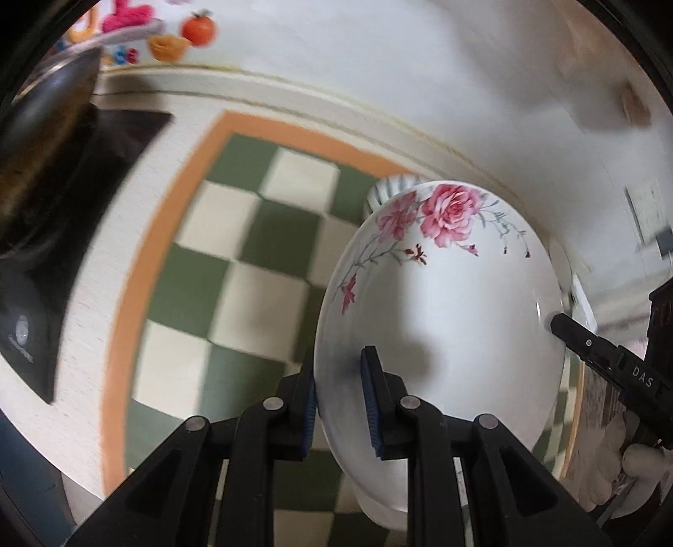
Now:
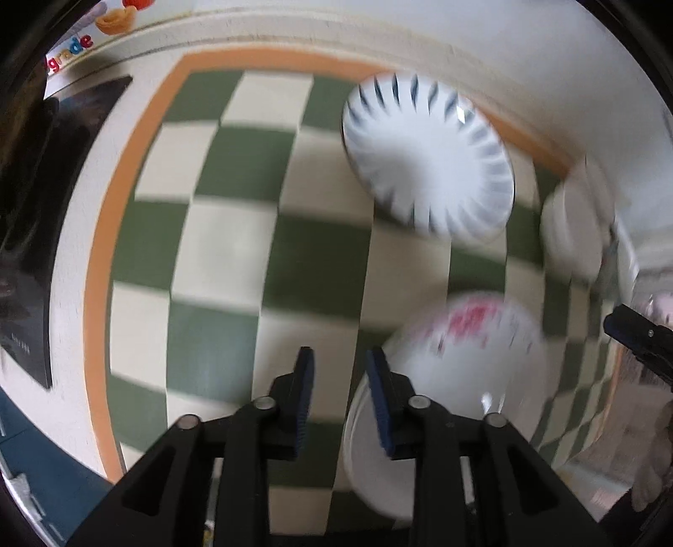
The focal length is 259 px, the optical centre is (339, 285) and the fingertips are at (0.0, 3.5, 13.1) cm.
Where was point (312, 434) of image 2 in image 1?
[315, 460]
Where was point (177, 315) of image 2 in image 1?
[210, 363]
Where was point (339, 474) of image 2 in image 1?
[341, 498]
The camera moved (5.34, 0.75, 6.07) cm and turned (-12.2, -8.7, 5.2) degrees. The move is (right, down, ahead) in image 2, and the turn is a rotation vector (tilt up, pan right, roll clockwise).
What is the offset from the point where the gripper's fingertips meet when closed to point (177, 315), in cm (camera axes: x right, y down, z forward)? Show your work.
Match in image 1: (210, 363)
Lens distortion: too large to triangulate
Estimated depth ≈ 18.4 cm
Right of the camera ≈ -13.6 cm
Down from the camera ≈ 2.5 cm
From the fingertips = (right, down, depth) - fingertips = (-13.6, 2.5, 18.4) - (0.0, 3.5, 13.1) = (-13.6, -1.0, 5.3) cm
Between the fingers? no
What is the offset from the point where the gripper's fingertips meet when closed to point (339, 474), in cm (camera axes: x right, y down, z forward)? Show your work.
Match in image 1: (341, 498)
Lens distortion: too large to triangulate
Estimated depth ≈ 19.9 cm
Right of the camera ≈ 0.0 cm
Down from the camera ≈ 18.1 cm
From the fingertips = (right, down, depth) - fingertips = (0.0, 18.1, 19.9) - (0.0, 3.5, 13.1) = (0.0, 14.6, 6.8) cm
Between the fingers? no
